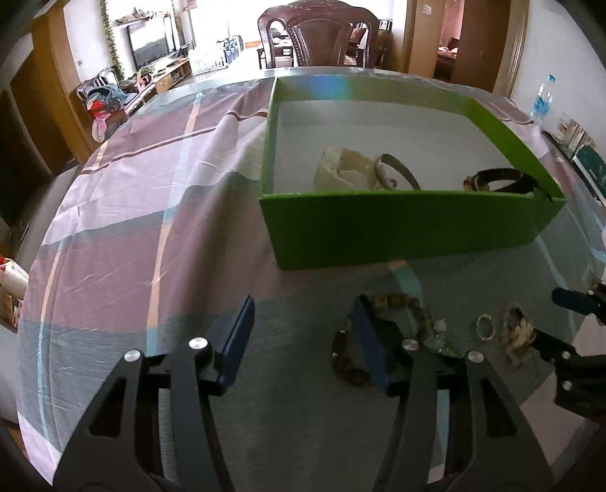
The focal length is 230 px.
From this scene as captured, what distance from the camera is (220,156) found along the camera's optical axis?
0.233 m

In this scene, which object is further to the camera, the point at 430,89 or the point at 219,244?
the point at 430,89

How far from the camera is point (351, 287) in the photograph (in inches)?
6.14

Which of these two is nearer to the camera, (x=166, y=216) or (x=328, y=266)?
(x=328, y=266)

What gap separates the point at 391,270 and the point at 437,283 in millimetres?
39

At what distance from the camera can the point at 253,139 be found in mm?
255

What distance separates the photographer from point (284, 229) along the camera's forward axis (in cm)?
12.5

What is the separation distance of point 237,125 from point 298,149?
10.7cm

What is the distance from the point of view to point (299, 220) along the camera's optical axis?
120 mm

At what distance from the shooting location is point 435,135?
269mm

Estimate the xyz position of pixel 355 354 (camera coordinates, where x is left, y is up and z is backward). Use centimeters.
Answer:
(-3.2, -7.0, -13.0)

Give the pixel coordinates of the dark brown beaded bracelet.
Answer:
(350, 369)

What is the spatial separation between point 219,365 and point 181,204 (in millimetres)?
164

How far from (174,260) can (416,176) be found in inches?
9.44

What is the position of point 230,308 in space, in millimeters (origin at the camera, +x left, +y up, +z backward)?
(50, -46, -149)

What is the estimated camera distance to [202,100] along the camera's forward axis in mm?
372

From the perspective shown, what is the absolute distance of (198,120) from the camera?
0.318 m

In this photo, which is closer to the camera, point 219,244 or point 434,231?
point 434,231
